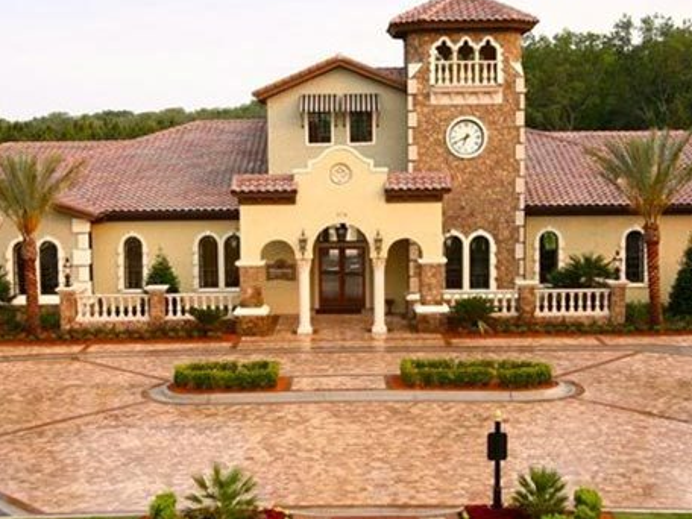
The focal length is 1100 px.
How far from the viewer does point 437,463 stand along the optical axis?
18.3 meters

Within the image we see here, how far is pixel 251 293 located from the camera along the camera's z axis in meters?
33.3

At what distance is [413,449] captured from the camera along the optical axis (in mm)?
19293

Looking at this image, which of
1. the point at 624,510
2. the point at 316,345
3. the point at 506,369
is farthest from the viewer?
the point at 316,345

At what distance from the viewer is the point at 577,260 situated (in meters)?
35.7

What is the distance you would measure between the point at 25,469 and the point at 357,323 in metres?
17.0

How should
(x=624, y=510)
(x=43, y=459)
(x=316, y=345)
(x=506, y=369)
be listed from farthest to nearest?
(x=316, y=345), (x=506, y=369), (x=43, y=459), (x=624, y=510)

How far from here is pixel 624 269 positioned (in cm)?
3707

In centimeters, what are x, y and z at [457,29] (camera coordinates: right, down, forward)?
(358, -736, 3537)

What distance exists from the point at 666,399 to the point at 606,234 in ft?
46.6

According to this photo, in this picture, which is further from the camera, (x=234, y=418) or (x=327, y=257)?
(x=327, y=257)

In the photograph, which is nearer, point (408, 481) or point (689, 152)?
point (408, 481)

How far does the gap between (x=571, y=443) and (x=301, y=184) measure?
15841 millimetres

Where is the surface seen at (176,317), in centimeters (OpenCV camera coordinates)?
(-519, 180, 3386)

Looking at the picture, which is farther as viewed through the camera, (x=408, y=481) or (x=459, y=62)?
(x=459, y=62)

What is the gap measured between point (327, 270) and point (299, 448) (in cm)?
1797

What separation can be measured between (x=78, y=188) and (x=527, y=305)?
16030 millimetres

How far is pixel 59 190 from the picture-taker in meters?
33.8

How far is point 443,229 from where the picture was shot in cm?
3583

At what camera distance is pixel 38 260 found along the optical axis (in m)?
36.2

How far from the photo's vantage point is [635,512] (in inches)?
605

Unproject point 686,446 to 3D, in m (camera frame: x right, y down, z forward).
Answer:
(6.12, 3.36, 19.36)

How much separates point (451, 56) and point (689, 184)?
9468 mm
